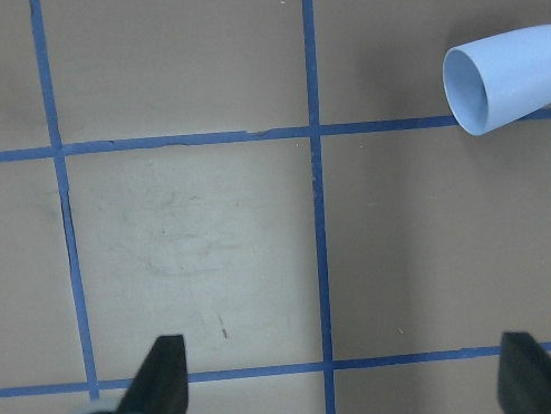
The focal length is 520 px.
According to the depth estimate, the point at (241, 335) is 504 mm from the camera.
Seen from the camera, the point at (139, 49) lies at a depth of 472 mm.
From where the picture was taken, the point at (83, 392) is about 509 mm away.
